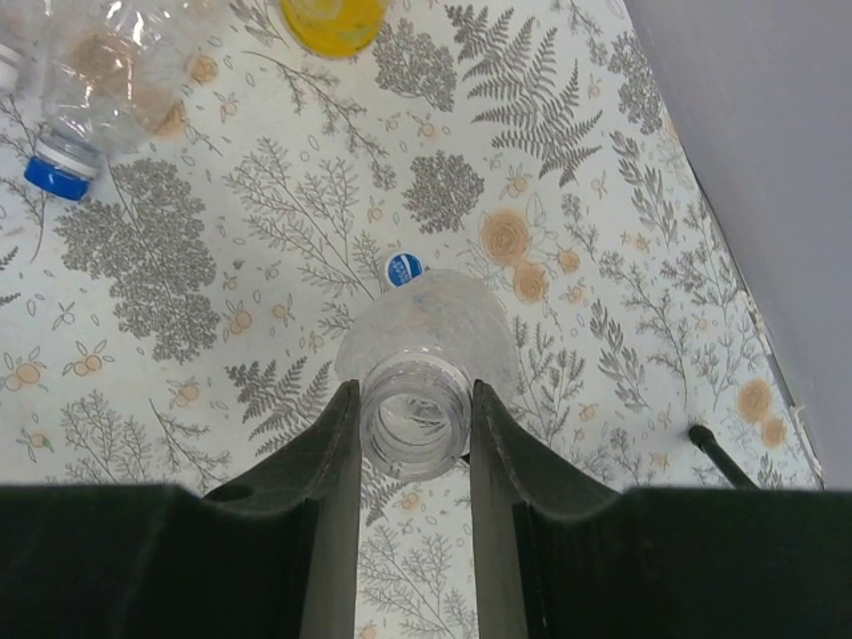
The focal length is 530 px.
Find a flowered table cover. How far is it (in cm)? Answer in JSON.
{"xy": [498, 143], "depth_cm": 39.4}
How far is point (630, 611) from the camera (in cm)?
3.9
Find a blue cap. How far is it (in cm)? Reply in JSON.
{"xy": [60, 183], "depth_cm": 29.3}
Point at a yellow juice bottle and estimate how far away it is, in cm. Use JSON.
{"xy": [336, 27], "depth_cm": 30.8}
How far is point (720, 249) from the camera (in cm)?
45.8
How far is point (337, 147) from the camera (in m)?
0.362
